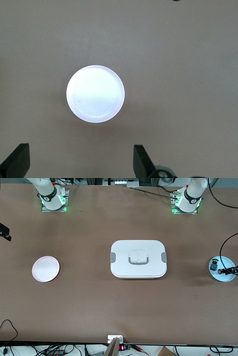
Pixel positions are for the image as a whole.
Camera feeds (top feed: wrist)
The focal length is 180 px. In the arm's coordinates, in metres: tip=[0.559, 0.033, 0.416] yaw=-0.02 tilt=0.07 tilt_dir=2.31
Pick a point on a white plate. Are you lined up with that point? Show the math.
White plate: at (95, 93)
Spot straight below the gripper: (96, 94)
Gap right in the image ≈ -0.005 m
Gap up in the image ≈ 0.001 m
Image right, in the arm's axes = (cos(yaw), sin(yaw)) = (cos(-0.02), sin(-0.02)) = (1.000, -0.020)
Image up, in the arm's axes = (-sin(yaw), cos(yaw)) = (0.020, 1.000)
Move = gap right · image right + gap up · image up = -0.005 · (1.000, -0.020) + 0.001 · (0.020, 1.000) = (-0.005, 0.001) m
Goal = tip + move = (0.559, 0.033) + (-0.005, 0.001) = (0.554, 0.034) m
Distance to move = √((-0.005)² + 0.001²) = 0.005 m
Lined up (within 0.02 m)? 0.005 < 0.02, so yes
